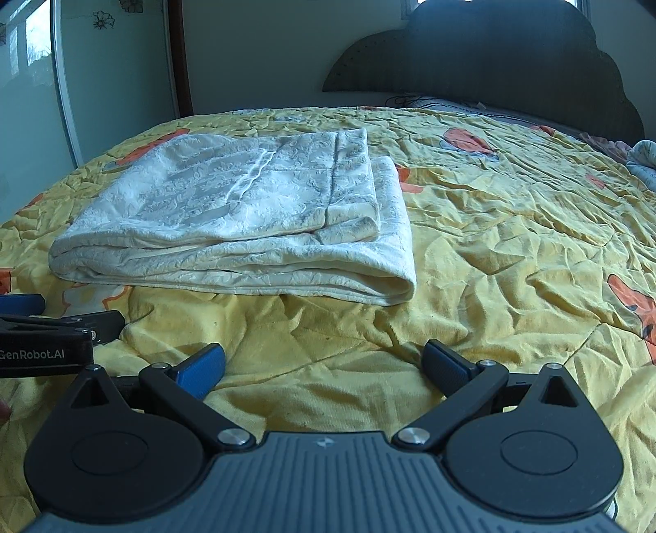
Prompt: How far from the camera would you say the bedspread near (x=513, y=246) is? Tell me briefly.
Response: It's about 207 mm away.

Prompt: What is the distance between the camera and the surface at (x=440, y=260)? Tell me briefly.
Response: It's roughly 198 mm from the lens.

